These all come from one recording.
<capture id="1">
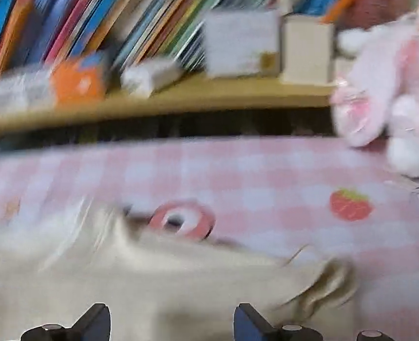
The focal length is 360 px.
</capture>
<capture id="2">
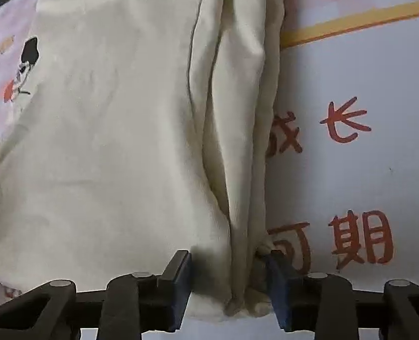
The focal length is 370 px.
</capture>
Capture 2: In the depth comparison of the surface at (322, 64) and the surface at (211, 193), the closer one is the surface at (211, 193).
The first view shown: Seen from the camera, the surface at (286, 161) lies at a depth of 31cm.
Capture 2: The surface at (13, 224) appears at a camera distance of 21cm.
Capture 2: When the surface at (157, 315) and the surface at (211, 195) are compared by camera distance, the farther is the surface at (211, 195).
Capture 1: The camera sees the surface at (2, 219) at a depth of 28cm.
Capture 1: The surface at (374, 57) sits 30cm from the camera.
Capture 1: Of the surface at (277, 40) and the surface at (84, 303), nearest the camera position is the surface at (84, 303).
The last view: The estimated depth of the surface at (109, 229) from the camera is 17cm.
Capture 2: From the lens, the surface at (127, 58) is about 21cm away.
